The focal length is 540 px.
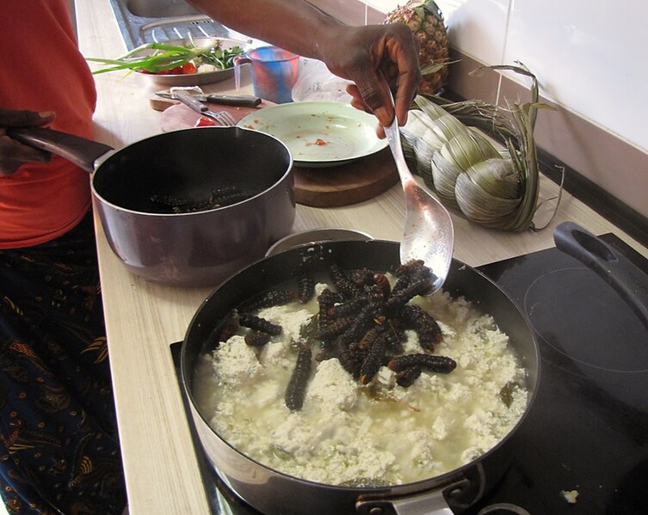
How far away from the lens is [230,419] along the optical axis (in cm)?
58

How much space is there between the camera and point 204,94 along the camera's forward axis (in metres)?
1.42

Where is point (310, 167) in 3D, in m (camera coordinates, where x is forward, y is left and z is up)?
(1.00, 0.03, 0.17)

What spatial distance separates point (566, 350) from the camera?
688 millimetres

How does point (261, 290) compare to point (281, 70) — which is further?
point (281, 70)

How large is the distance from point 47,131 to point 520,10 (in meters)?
0.84

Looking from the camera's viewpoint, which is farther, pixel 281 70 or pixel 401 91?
pixel 281 70

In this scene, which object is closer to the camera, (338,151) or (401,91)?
(401,91)

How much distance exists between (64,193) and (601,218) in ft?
3.26

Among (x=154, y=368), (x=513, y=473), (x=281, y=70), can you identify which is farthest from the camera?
(x=281, y=70)

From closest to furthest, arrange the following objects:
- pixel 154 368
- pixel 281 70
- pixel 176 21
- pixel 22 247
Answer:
pixel 154 368
pixel 22 247
pixel 281 70
pixel 176 21

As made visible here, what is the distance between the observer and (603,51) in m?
0.84

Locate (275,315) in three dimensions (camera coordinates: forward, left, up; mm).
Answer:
(695, 62, -75)

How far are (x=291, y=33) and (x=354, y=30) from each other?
16 cm

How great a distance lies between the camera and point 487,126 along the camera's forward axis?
1.06 metres

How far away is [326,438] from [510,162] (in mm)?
561

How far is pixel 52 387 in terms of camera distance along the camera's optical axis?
3.74 feet

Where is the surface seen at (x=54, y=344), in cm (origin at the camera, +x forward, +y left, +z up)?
(116, 58, -19)

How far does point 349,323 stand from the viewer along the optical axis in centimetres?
65

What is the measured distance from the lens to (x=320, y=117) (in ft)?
3.82

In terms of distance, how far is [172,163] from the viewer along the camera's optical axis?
0.91m

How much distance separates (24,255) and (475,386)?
0.93m

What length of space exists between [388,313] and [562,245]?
0.73ft
